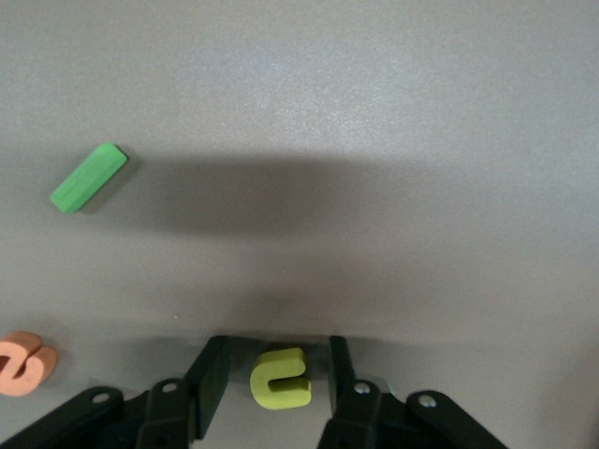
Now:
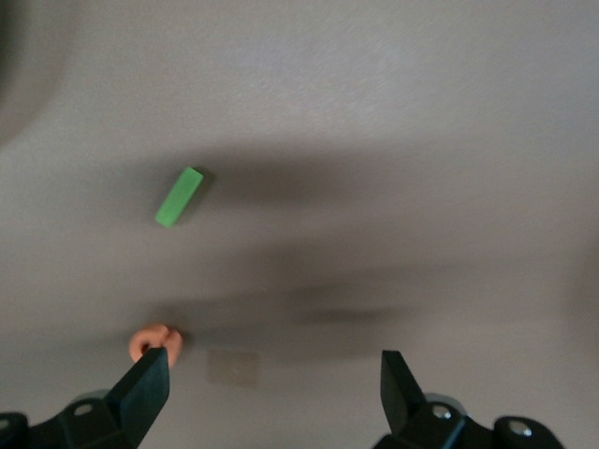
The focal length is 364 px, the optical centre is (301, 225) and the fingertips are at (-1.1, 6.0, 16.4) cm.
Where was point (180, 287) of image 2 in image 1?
[68, 292]
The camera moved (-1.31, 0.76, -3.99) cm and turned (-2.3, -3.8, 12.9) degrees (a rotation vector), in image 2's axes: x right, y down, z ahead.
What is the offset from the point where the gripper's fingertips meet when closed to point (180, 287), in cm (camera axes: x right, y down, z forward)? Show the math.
In image 1: (68, 292)
Lens distortion: small
Corrected for the turn = (68, 292) rotated by (2.3, 3.8, -12.9) degrees = (120, 320)
Parallax in x = 120 − 180 = -60 px
Pixels from centre = 120 − 301 = -181 px
Depth = (focal length × move right − pixels from centre × move ahead) ÷ parallax = (364 × (-1.31) − (-181) × (-3.99)) ÷ (-60) = (-476.84 − 722.19) ÷ (-60) = -1199.03 ÷ (-60) = 20.0 cm
Right of the camera = (x − centre x) × depth ÷ focal length = (180 − 301) × 20.0 ÷ 364 = -6.6 cm
Down from the camera = (y − centre y) × depth ÷ focal length = (287 − 225) × 20.0 ÷ 364 = 3.4 cm
Offset = (right, down, depth) − fingertips = (-6.6, 3.4, 20.0) − (-1.1, 6.0, 16.4) = (-5.5, -2.6, 3.6) cm
Is that point where the fingertips would close? no
